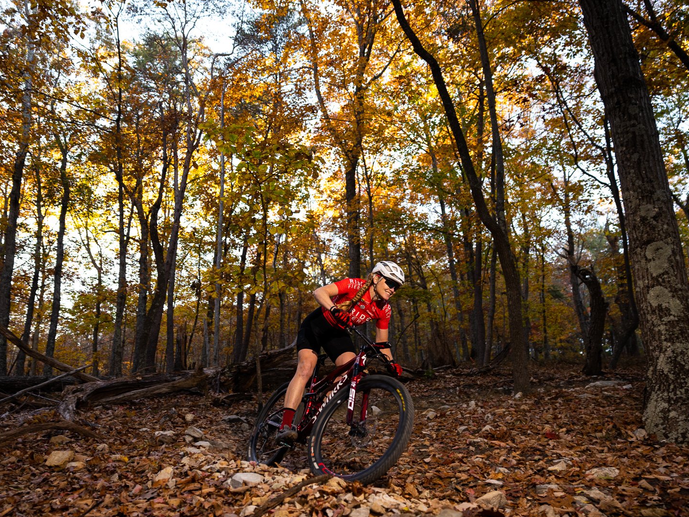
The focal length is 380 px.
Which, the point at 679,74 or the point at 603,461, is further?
the point at 679,74

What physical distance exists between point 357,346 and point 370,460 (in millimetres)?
13293

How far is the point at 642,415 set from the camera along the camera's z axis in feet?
16.1

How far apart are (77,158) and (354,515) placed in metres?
21.8

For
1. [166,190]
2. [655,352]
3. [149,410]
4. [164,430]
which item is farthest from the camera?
[166,190]

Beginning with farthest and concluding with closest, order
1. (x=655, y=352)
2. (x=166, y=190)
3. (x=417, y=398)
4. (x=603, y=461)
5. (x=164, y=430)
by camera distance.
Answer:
(x=166, y=190) → (x=417, y=398) → (x=164, y=430) → (x=655, y=352) → (x=603, y=461)

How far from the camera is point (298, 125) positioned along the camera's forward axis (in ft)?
50.3

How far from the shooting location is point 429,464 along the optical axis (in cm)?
451

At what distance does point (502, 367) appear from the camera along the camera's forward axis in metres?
12.5

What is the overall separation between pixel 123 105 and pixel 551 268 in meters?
29.7

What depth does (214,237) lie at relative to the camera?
83.2 ft

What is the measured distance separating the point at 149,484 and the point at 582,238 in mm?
32600

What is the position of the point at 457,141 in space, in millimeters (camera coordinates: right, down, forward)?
(2338, -2435, 8069)

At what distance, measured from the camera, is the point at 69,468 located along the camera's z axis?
3.92 meters

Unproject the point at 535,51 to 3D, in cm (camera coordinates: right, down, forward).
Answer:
(598, -652, 1230)

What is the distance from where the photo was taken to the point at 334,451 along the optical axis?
4976 millimetres

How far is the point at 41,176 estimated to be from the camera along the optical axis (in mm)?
19889

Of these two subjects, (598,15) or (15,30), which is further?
(15,30)

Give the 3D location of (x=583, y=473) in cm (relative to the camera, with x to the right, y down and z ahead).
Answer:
(221, 200, 367)

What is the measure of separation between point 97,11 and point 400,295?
524 inches

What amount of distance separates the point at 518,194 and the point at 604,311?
11766 mm

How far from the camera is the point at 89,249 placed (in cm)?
2410
